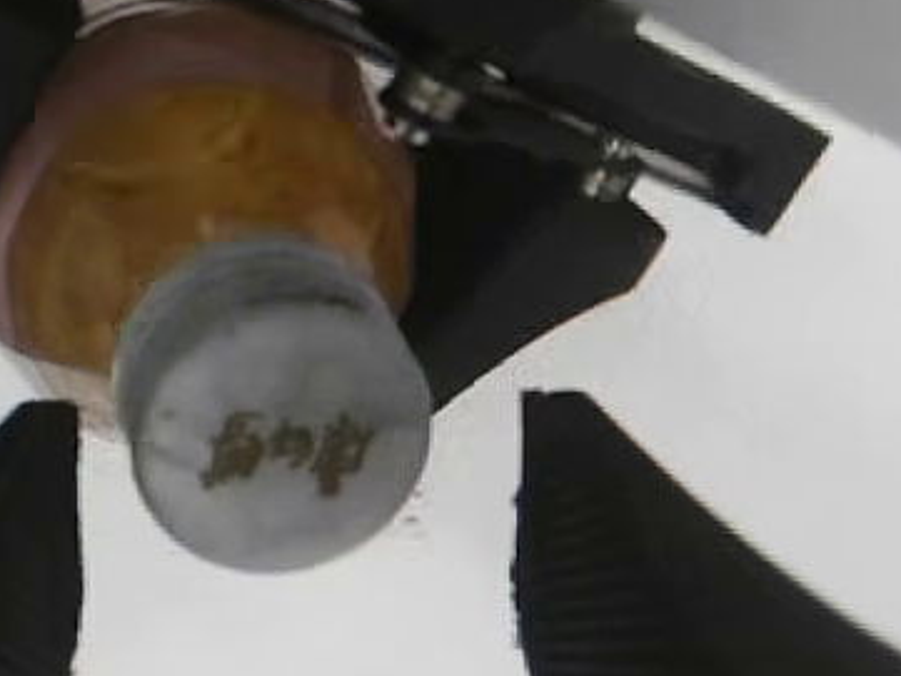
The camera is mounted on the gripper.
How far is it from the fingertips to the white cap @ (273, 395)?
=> Looks like 0.014m.
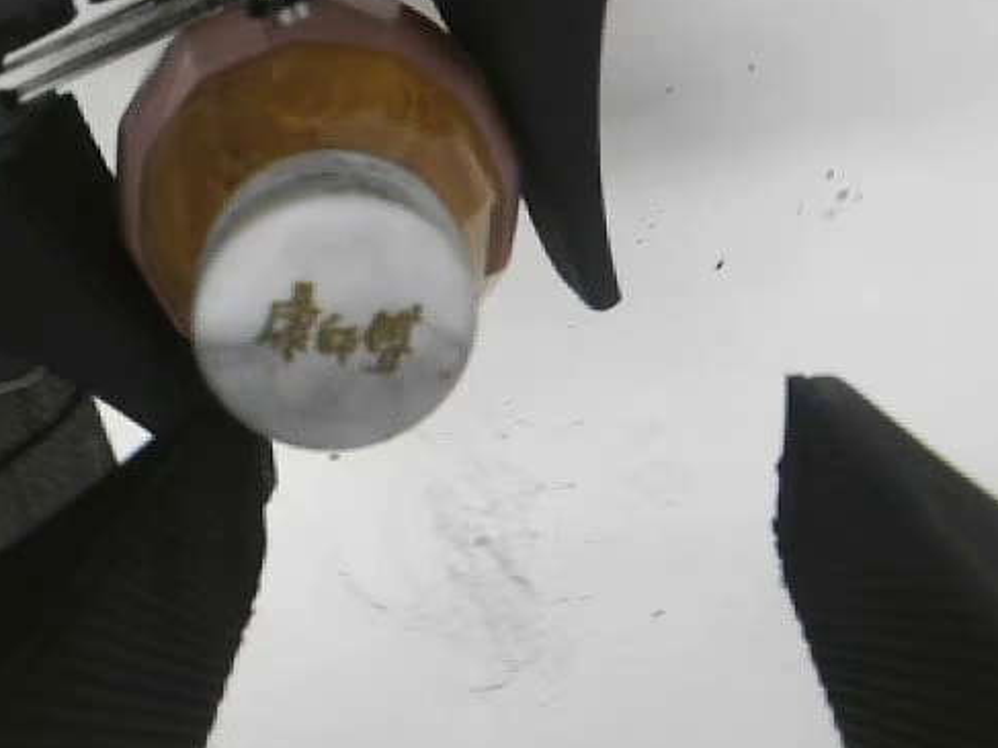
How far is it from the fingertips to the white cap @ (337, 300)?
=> Looks like 0.033m.
